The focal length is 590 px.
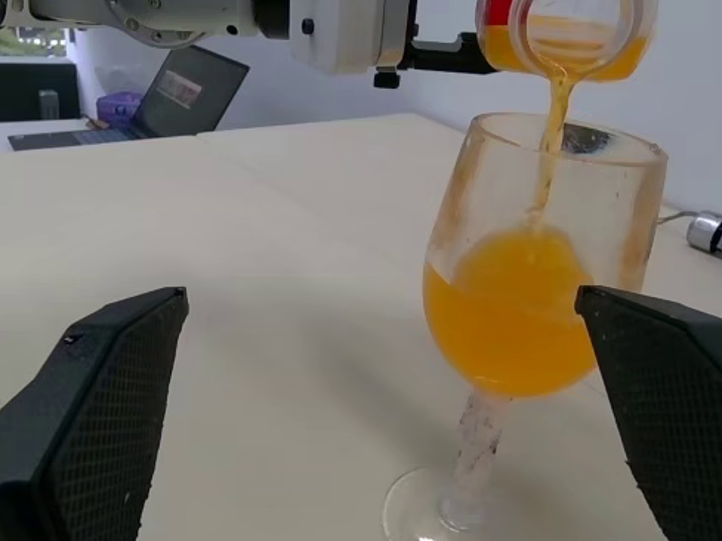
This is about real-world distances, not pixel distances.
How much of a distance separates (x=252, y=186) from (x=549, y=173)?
0.426 meters

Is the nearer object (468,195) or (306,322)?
(468,195)

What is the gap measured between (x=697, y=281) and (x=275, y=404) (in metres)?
0.395

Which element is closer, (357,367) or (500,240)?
(500,240)

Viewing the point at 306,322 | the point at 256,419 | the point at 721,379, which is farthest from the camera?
the point at 306,322

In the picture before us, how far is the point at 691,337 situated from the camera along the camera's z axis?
0.078 m

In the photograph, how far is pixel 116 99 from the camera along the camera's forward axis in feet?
3.664

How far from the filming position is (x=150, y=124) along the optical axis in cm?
108.5

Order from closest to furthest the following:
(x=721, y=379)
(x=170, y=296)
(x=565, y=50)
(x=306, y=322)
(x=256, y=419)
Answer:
(x=721, y=379), (x=170, y=296), (x=565, y=50), (x=256, y=419), (x=306, y=322)

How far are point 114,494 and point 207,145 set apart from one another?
0.641m

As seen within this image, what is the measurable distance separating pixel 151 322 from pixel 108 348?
0.013m

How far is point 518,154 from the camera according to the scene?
182mm

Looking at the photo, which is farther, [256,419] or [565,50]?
[256,419]

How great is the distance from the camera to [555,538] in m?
0.250

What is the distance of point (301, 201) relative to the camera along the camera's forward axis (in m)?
0.553

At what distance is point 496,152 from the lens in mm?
188

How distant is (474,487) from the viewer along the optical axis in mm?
250

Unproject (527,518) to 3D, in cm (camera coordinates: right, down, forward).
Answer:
(7.1, 10.6, 25.7)

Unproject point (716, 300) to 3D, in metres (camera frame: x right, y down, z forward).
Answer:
(0.283, 0.024, 0.483)

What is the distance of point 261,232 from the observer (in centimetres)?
47.9

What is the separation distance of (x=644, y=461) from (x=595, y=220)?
106 mm

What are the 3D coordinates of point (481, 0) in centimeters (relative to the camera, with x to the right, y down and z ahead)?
(4.2, -9.5, 20.5)

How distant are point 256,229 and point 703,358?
1.414 feet
